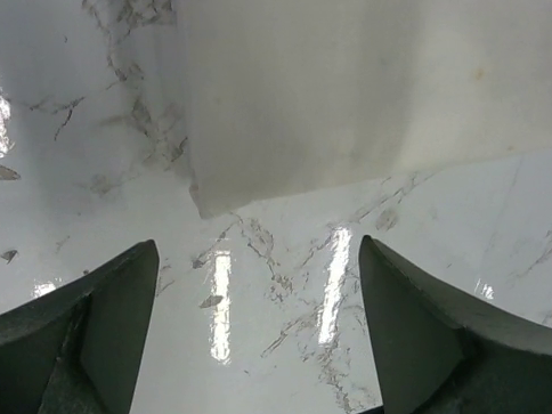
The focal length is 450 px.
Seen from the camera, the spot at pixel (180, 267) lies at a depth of 7.4 inches.
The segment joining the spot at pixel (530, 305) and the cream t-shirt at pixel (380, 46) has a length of 10.0 inches.
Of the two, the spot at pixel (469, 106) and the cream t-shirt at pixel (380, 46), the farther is the spot at pixel (469, 106).
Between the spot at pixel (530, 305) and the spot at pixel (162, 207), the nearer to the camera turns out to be the spot at pixel (162, 207).
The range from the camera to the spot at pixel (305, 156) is 7.1 inches.
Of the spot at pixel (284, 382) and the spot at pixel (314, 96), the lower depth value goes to the spot at pixel (314, 96).
